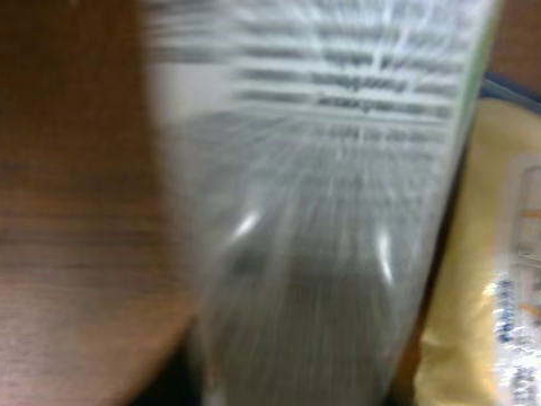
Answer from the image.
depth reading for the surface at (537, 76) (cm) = 14.3
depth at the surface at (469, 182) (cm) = 14.1
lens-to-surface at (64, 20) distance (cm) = 12.7
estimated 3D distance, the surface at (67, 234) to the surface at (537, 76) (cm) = 19.5
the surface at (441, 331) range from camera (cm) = 14.9
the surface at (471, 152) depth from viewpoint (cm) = 14.2
